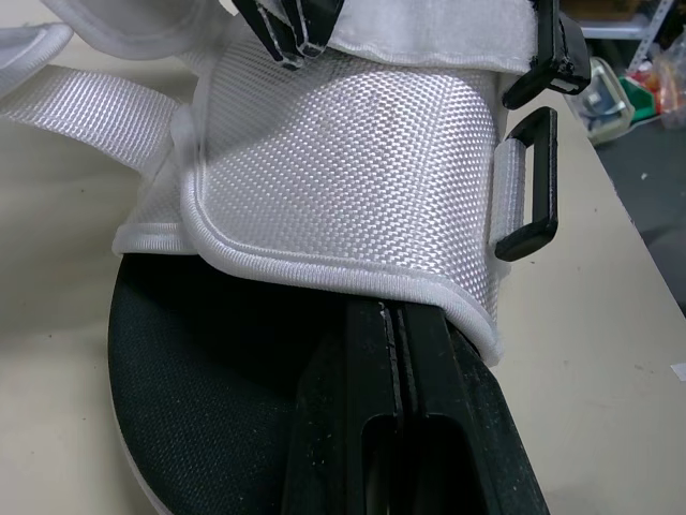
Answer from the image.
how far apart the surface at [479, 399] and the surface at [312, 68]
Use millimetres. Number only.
83
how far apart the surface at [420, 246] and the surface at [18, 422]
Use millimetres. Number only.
102
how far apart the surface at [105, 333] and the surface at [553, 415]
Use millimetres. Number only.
119
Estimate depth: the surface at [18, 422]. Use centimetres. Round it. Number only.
10
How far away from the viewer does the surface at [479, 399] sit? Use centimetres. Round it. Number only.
6
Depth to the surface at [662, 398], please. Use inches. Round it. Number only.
4
